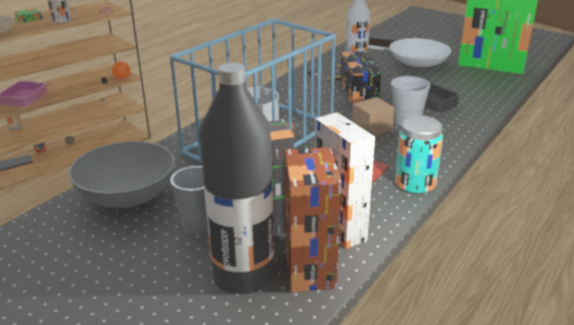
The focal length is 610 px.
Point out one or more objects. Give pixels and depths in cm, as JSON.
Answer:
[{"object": "bowl", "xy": [420, 51], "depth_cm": 162.0}, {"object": "bottle", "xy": [237, 186], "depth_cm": 74.4}, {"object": "box", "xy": [373, 116], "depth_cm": 119.9}]

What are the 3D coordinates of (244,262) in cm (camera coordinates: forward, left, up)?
(80.4, 5.6, -13.1)

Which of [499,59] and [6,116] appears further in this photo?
[6,116]

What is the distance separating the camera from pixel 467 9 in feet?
4.869

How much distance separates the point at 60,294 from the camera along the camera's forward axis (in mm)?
840

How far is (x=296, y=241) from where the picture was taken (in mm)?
790

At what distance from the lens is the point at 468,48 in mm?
1529

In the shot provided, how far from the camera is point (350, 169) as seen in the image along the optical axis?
0.842 metres

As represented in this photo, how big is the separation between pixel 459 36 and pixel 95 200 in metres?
1.207

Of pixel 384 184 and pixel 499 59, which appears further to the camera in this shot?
pixel 499 59

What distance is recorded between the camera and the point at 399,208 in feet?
3.292

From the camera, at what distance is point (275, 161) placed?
881mm

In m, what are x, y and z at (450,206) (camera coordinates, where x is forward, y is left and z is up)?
(2.416, -0.658, -0.177)

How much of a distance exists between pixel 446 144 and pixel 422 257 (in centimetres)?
103.5

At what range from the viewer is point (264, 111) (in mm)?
1126

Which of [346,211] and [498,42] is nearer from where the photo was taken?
[346,211]

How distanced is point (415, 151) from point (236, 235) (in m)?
0.366

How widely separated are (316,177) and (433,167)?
0.329 metres
